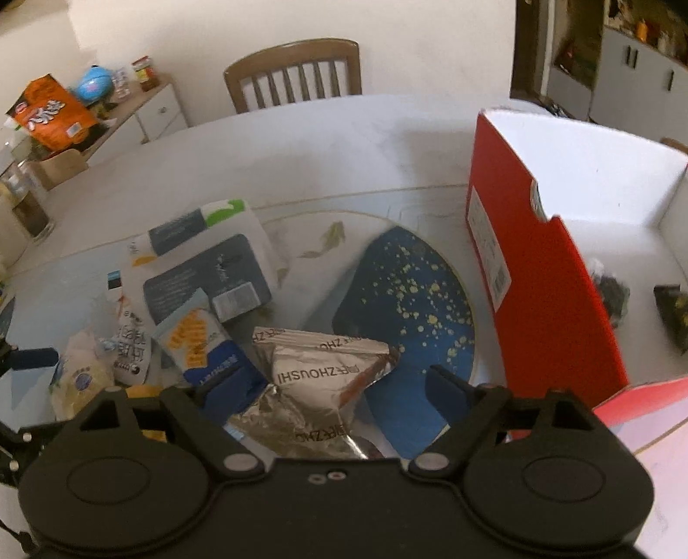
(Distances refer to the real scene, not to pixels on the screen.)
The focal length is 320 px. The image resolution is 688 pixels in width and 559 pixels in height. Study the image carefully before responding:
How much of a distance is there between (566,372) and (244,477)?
135 millimetres

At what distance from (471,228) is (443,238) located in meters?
0.027

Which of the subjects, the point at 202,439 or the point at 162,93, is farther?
the point at 162,93

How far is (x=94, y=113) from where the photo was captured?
2.386 ft

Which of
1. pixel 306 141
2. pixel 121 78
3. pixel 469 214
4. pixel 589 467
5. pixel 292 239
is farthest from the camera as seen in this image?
pixel 121 78

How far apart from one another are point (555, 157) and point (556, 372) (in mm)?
193

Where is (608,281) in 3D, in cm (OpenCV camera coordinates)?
(20.8, -0.1, 19.1)

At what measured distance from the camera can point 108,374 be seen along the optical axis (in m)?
0.184

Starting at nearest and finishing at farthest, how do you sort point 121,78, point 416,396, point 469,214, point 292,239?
point 416,396
point 469,214
point 292,239
point 121,78

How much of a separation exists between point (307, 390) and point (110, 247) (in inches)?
13.63

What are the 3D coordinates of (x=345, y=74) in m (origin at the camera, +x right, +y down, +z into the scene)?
(0.009, -0.720, 0.969)

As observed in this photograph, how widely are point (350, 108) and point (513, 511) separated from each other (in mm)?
533

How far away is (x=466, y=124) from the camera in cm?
41.0

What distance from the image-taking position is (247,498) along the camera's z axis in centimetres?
4.3

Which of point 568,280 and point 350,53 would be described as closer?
point 568,280

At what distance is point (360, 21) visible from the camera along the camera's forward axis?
2.749 feet

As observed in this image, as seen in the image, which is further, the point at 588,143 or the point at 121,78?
the point at 121,78

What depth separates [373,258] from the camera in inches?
10.54

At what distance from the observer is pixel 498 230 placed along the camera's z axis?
201mm

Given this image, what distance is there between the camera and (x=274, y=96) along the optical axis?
38.89 inches

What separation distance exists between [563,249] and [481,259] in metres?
0.122

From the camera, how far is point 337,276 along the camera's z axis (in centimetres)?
25.9

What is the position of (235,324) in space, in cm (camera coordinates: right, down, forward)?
(-8.5, 3.4, 24.1)
